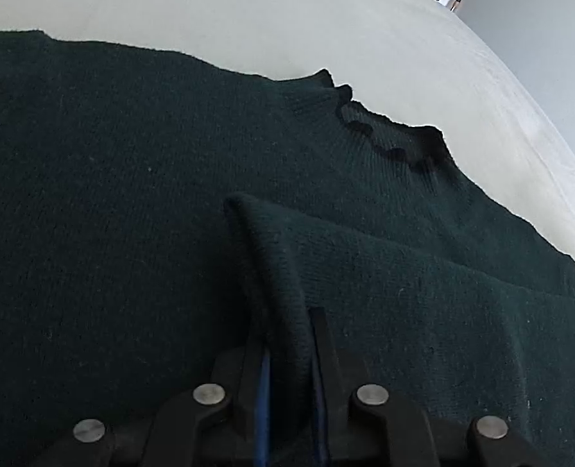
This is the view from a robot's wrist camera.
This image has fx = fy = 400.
depth reading for the spot at [518, 394] ... 6 inches.
distance from camera to the dark green sweater near [27, 234] ... 4 inches.
the spot at [237, 306] camera depth ... 5 inches.
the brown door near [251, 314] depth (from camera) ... Not found.
